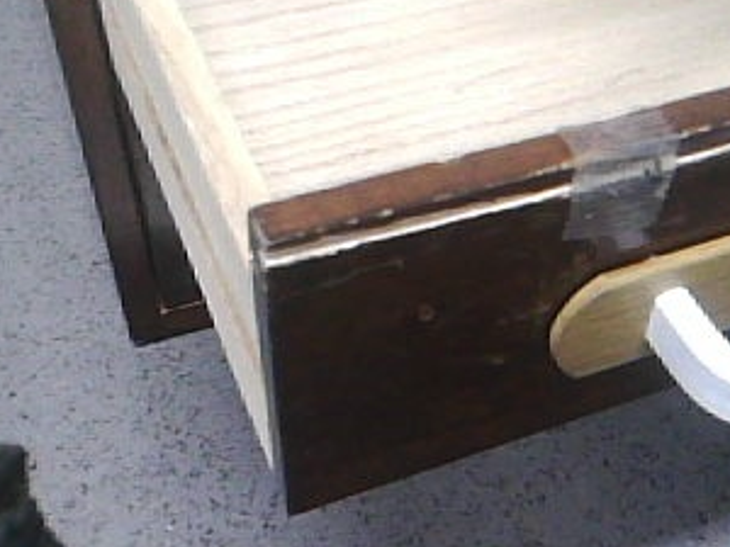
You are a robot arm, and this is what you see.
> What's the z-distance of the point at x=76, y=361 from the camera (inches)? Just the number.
16.4
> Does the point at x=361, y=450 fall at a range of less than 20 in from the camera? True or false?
True
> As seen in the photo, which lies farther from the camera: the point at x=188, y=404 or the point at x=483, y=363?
point at x=188, y=404
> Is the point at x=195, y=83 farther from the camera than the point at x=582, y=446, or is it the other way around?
point at x=582, y=446
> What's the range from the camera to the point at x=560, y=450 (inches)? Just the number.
15.0
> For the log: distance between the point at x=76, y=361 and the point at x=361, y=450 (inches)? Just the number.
8.1
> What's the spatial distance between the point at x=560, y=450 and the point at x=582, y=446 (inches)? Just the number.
0.3
